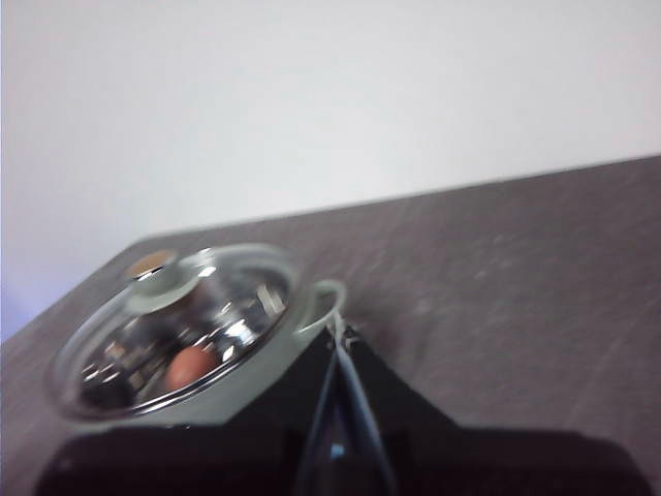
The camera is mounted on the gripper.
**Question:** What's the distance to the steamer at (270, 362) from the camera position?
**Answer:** ~35.5 centimetres

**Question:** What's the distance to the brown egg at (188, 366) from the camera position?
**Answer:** ~44.2 centimetres

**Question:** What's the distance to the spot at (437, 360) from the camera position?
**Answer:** ~46.6 centimetres

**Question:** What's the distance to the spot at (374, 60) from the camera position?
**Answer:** ~73.0 centimetres

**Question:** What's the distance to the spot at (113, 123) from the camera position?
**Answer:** ~95.0 centimetres

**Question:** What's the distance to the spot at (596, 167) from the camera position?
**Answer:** ~70.6 centimetres

